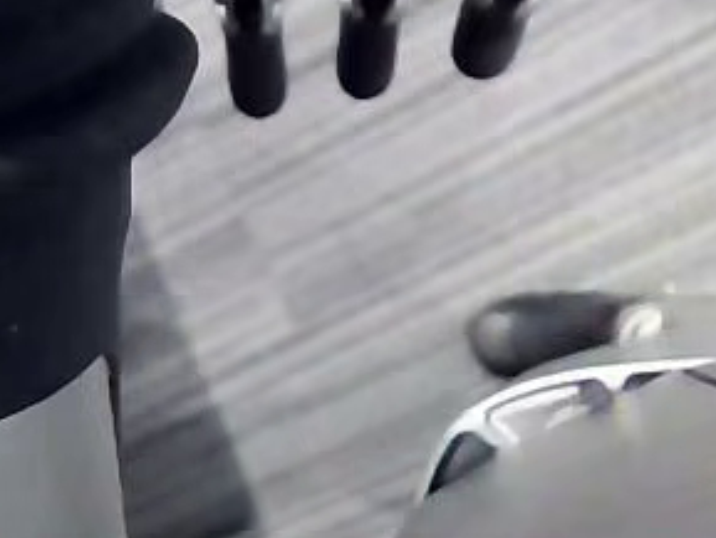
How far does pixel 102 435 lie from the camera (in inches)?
3.28

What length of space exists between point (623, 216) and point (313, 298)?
255 mm

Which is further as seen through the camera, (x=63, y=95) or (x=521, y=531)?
(x=521, y=531)

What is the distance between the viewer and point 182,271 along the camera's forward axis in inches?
26.16

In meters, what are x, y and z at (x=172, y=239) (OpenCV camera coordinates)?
(-0.170, -0.029, 0.670)

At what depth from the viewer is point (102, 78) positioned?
58 mm

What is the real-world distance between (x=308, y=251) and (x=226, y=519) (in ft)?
0.76

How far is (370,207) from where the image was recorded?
2.053ft

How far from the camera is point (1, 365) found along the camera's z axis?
68 mm

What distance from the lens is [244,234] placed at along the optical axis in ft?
2.14

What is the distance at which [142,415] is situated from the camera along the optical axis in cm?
66.0

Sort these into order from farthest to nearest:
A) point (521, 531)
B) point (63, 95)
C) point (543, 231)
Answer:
point (543, 231)
point (521, 531)
point (63, 95)

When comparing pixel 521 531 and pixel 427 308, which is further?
pixel 427 308

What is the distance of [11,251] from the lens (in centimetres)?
6.1

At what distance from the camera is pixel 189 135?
2.220ft

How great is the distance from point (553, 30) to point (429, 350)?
27.8 centimetres

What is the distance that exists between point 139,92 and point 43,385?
3.0cm

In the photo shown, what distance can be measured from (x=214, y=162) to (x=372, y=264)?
17.7 centimetres

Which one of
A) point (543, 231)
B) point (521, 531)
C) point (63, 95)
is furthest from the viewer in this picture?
point (543, 231)

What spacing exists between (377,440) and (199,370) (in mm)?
166

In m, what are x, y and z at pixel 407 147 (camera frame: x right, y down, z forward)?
(0.040, -0.104, 0.622)

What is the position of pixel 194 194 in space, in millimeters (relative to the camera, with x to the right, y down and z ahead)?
(-150, -69, 669)

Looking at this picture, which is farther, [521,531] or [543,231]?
[543,231]
